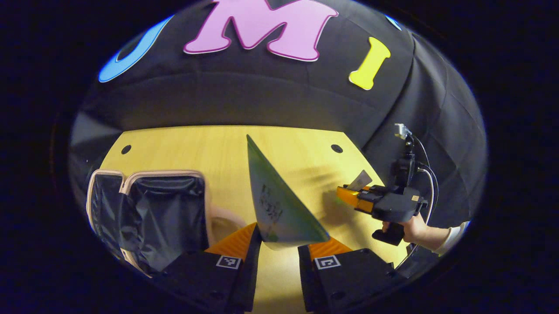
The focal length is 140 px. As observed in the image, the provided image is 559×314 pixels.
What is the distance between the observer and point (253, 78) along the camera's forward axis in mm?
316

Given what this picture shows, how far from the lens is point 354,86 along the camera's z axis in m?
0.374

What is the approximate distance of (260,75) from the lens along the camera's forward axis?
30.9 cm

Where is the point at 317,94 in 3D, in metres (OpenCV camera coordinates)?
(0.124, -0.238, 0.396)

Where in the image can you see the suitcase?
(148, 213)

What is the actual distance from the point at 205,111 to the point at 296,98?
29.7 centimetres

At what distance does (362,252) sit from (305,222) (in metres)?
0.058

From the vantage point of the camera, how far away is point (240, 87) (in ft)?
1.100

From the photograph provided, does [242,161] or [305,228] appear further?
[242,161]

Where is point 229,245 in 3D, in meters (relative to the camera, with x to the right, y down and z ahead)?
(-0.039, 0.078, 0.087)

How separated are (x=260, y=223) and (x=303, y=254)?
0.047 metres

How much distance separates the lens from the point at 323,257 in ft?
0.224

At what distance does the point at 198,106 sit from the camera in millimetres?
355

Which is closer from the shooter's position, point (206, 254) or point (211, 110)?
point (206, 254)

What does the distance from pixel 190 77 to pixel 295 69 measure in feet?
0.942

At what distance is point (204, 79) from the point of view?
27.8cm

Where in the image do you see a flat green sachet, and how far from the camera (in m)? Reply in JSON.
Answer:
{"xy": [279, 205], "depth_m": 0.075}

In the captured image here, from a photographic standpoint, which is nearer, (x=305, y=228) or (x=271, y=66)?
(x=305, y=228)

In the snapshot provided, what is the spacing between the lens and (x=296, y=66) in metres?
0.296
